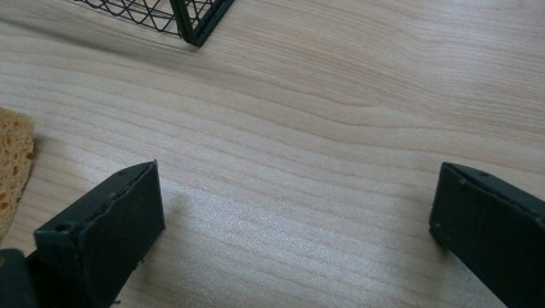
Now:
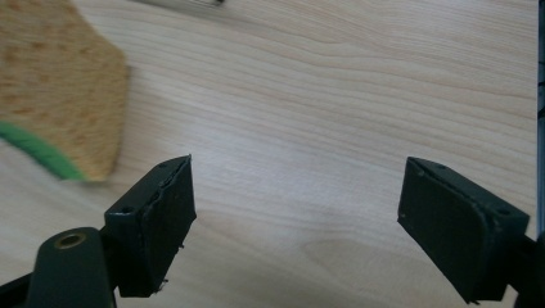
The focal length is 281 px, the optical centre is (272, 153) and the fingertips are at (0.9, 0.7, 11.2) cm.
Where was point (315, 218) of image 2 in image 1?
out of view
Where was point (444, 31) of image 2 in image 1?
[533, 89]
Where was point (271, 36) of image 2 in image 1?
[267, 94]
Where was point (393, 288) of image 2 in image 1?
out of view
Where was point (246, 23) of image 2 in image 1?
[231, 76]
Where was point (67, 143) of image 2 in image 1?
out of view
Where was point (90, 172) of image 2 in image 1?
out of view
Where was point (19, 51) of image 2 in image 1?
out of view
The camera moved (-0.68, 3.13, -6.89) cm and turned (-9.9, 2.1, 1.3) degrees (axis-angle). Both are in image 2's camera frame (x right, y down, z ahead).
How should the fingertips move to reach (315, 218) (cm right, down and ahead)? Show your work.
Match in image 1: out of view, so can't triangulate
Depth ≈ 15.0 cm
Right of the camera = (x - centre x) * depth / focal length = (315 - 272) * 15.0 / 281 = 2.3 cm
Down from the camera = (y - centre y) * depth / focal length = (218 - 153) * 15.0 / 281 = 3.5 cm
From the fingertips = (right, down, depth) - fingertips = (2.3, 3.5, 15.0) - (0.9, 0.7, 11.2) = (1.4, 2.8, 3.8) cm
Would closing now pinch that exact spot? no
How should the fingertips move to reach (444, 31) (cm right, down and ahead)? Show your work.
Match in image 1: (533, 89)
Lens distortion: small
Without the rotation = (533, 89) rotated by (9.9, -2.1, -1.3) degrees = (527, 32)
Disparity in x = 527 - 444 = 83 px
Pixels from centre = 527 - 272 = 255 px
Depth = (focal length * move right - pixels from centre * move ahead) / disparity = (281 * (-0.68) - 255 * (-6.89)) / 83 = (-191.08 - (-1756.95)) / 83 = 1565.87 / 83 = 18.9 cm
Right of the camera ≈ 11.7 cm
Down from the camera ≈ -8.4 cm
From the fingertips = (right, down, depth) - fingertips = (11.7, -8.4, 18.9) - (0.9, 0.7, 11.2) = (10.8, -9.1, 7.7) cm
Would closing now pinch that exact spot? no
